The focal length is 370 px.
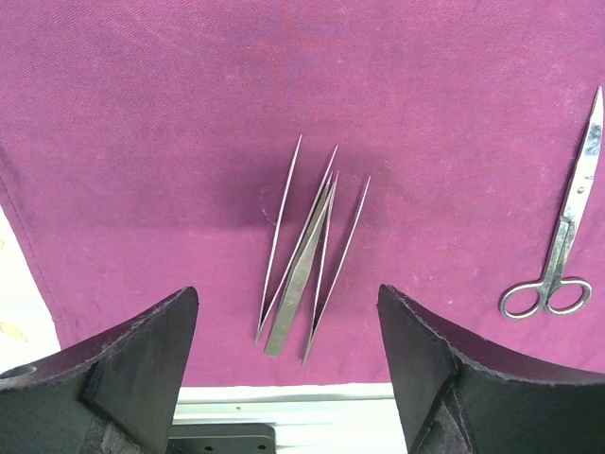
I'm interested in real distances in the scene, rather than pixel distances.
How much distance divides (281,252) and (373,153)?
0.07 m

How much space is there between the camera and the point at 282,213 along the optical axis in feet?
0.61

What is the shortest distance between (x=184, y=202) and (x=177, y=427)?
18.7cm

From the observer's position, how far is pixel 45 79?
0.15 m

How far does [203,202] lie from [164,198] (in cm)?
1.9

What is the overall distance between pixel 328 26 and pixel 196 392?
0.808ft

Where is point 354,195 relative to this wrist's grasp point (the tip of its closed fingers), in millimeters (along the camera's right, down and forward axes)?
(31, -42, 36)

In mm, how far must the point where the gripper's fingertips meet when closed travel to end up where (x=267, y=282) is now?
60

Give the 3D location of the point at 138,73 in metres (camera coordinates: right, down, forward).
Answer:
(-0.072, -0.066, 0.155)

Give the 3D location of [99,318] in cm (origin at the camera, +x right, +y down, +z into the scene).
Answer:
(-12.6, 5.3, 21.9)

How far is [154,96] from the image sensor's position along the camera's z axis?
15.9 centimetres

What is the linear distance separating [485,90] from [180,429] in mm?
296

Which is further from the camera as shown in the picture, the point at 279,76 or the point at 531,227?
the point at 531,227

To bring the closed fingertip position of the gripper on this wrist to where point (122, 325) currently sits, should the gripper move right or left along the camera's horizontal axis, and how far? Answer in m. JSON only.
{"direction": "left", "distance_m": 0.044}

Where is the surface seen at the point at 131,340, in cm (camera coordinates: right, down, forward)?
(-4.4, 2.7, 9.1)

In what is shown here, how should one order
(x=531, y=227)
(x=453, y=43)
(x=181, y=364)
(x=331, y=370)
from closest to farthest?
(x=181, y=364), (x=453, y=43), (x=531, y=227), (x=331, y=370)

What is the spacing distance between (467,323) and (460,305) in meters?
0.02

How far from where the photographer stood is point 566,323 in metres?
0.23

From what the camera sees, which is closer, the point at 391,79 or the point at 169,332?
the point at 169,332

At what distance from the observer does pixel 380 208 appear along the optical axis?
189 millimetres

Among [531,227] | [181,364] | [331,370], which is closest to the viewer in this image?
[181,364]

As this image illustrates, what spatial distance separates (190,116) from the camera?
6.46 inches

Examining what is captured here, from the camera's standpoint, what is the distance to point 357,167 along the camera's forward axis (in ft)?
0.58

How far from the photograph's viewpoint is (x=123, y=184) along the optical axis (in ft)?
0.59

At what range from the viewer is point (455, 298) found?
0.718ft

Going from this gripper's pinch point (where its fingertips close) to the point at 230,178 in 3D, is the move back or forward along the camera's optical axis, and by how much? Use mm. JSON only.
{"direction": "forward", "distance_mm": 30}
